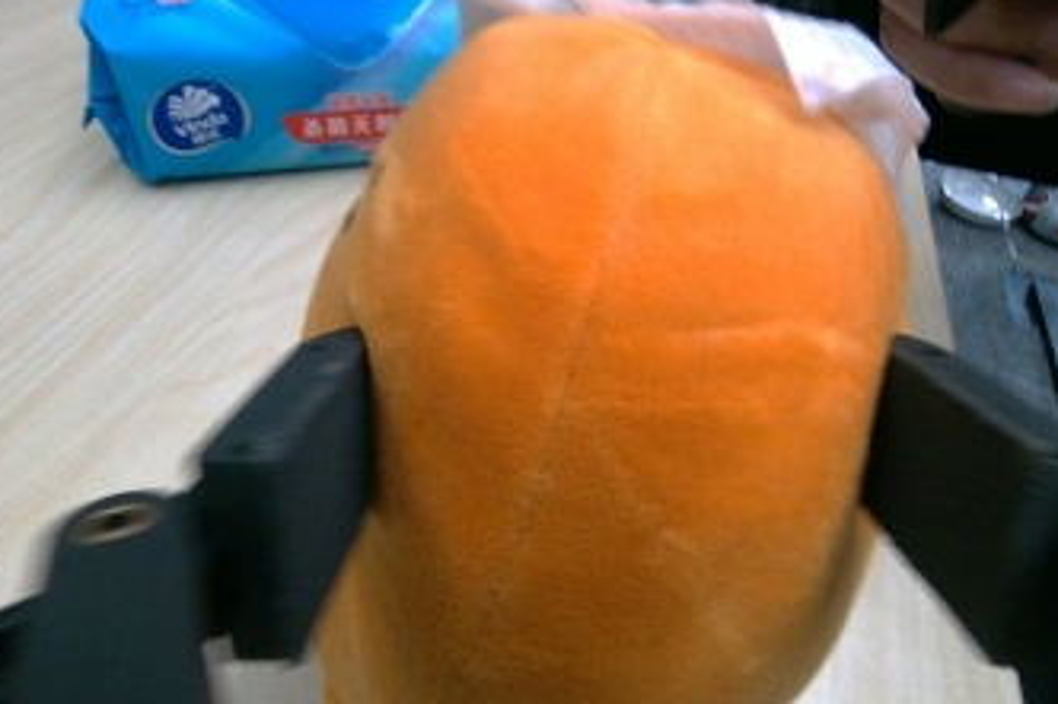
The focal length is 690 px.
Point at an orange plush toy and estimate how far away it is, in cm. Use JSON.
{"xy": [613, 269], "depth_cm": 7.4}
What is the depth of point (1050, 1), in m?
0.165
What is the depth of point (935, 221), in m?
1.443
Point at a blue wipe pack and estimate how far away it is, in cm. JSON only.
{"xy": [266, 58], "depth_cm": 26.2}
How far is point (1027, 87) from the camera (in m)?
0.175
